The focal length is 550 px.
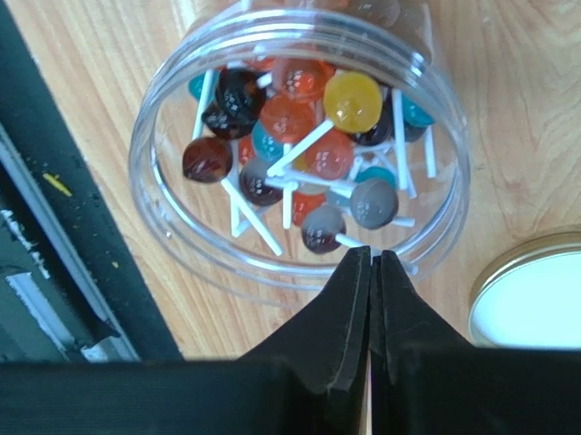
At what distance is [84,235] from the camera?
26.9 centimetres

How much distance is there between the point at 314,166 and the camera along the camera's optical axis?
0.141 meters

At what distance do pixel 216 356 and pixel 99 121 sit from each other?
14.1 centimetres

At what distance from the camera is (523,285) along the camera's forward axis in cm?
23.0

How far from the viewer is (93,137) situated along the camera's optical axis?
207mm

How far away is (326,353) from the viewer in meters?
0.079

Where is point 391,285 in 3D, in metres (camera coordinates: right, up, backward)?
(0.020, -0.014, -0.109)

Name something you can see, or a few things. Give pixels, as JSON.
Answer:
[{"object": "clear jar", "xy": [167, 223]}]

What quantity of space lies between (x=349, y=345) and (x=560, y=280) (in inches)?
7.04

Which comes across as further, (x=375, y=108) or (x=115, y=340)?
(x=115, y=340)

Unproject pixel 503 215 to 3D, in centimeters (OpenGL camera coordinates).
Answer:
(8.4, 0.1, -20.8)

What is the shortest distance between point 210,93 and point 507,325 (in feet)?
0.602

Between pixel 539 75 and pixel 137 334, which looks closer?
pixel 539 75

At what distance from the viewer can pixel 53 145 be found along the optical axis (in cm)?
23.5

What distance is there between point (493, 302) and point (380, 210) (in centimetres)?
13.0

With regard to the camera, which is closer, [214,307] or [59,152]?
[59,152]

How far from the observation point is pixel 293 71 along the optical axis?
0.417 feet

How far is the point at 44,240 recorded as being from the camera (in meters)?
0.254
